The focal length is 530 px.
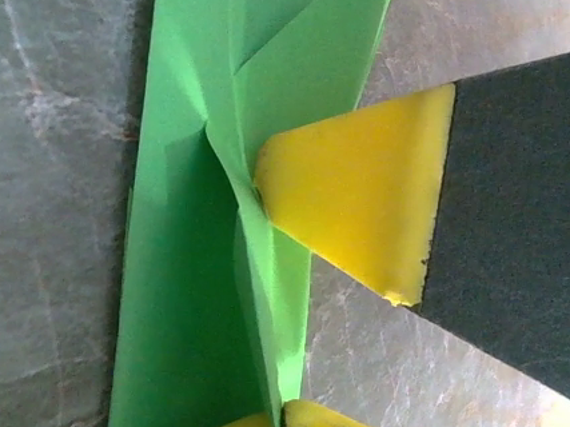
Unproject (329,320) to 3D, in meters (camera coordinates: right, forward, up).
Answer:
(0.011, 0.130, -0.027)

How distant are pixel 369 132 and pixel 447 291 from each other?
0.091 feet

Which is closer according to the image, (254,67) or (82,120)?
(82,120)

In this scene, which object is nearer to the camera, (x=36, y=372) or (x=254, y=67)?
(x=36, y=372)

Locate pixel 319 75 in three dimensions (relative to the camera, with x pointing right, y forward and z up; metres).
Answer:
(0.008, 0.119, 0.031)

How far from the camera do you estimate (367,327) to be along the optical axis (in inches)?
5.80

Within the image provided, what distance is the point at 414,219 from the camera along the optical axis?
0.264ft

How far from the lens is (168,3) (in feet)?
0.287

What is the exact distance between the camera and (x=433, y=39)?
0.199 meters

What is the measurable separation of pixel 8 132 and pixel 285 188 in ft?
0.153

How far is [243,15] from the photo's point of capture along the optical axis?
105 mm

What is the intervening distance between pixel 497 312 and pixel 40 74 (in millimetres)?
72

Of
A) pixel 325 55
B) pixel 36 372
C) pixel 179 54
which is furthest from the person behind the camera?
pixel 325 55

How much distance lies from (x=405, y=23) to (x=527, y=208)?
12.1 centimetres

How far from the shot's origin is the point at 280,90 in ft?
0.360

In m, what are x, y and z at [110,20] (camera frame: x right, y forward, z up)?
(-0.026, 0.080, 0.029)

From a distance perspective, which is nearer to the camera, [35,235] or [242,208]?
[35,235]

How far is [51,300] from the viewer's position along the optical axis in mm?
70

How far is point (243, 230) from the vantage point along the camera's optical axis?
0.093 metres

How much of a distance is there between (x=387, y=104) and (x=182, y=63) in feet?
0.114

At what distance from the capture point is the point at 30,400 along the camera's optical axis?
0.067m

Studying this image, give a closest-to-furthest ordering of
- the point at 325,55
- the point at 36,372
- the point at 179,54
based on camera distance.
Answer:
the point at 36,372 → the point at 179,54 → the point at 325,55

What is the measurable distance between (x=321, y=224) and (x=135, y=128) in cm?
3.4
